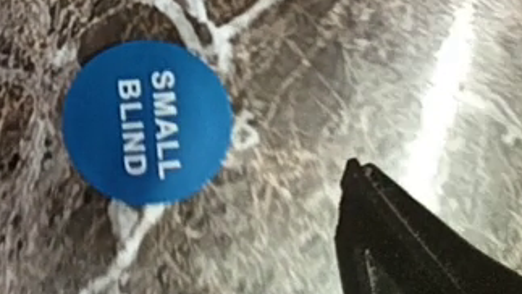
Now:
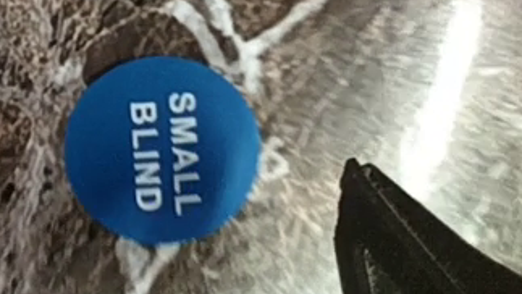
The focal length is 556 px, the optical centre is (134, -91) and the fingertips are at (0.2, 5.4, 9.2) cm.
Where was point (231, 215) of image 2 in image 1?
[208, 180]
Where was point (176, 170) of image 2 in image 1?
[159, 139]
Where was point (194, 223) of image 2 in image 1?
[176, 186]
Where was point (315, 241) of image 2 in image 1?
[285, 205]
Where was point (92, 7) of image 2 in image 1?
out of view
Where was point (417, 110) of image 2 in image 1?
[376, 88]
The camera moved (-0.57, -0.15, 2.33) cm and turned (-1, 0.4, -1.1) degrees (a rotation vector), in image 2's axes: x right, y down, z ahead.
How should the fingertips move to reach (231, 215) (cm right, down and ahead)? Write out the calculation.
In image 1: (208, 180)
Lens distortion: too large to triangulate
Depth by eye ≈ 12.3 cm
Right of the camera ≈ 2.4 cm
Down from the camera ≈ 7.6 cm
From the fingertips = (right, down, depth) − fingertips = (2.4, 7.6, 12.3) − (0.2, 5.4, 9.2) = (2.2, 2.2, 3.1) cm
Between the fingers? no
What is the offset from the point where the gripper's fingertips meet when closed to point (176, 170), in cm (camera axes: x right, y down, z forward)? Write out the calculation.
In image 1: (159, 139)
Lens distortion: too large to triangulate
Depth by eye ≈ 12.5 cm
Right of the camera ≈ 1.0 cm
Down from the camera ≈ 6.3 cm
From the fingertips = (right, down, depth) − fingertips = (1.0, 6.3, 12.5) − (0.2, 5.4, 9.2) = (0.8, 0.9, 3.3) cm
Between the fingers? no
